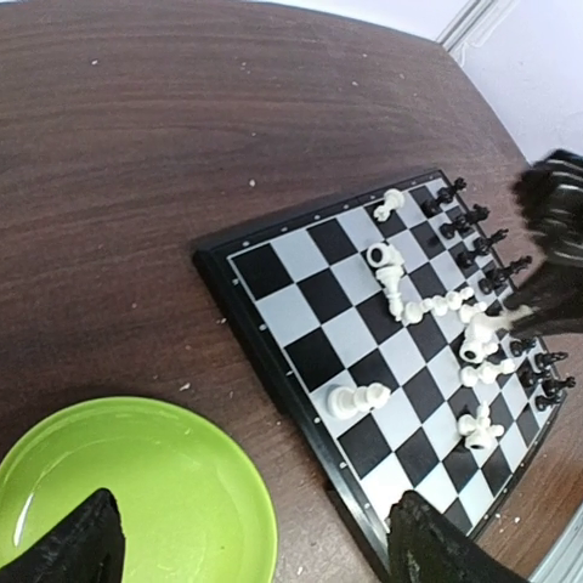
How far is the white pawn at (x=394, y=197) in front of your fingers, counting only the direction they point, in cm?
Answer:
25.2 centimeters
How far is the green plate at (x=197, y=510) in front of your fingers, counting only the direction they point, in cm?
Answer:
7.3 centimeters
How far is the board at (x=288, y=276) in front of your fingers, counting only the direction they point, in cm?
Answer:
18.0 centimeters
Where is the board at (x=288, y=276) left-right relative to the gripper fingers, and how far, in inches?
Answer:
0.8 inches to the right
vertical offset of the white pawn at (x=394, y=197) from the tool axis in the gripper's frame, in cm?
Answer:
3.7 centimeters up
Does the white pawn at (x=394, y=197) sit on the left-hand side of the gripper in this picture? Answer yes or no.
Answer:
No
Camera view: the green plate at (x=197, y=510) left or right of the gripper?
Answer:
Left
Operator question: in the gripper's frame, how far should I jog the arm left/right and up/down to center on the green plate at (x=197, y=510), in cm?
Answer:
3.2 centimeters to the left / 9.8 centimeters down
